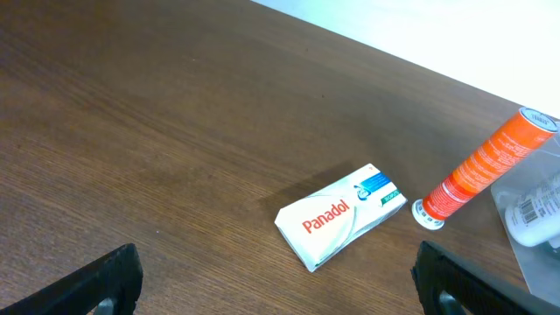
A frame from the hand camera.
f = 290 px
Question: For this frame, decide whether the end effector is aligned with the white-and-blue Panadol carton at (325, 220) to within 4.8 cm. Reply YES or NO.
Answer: NO.

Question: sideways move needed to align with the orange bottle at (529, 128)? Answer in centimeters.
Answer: right: 17.6

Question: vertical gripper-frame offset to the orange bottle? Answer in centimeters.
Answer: up: 0.4

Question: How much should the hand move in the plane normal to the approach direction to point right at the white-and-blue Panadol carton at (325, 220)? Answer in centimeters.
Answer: right: 3.8, down: 7.5

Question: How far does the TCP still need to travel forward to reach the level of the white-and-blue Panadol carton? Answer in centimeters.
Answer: 11.5

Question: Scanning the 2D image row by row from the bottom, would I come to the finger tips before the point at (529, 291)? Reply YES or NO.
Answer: NO.

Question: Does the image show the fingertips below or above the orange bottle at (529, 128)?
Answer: Below.

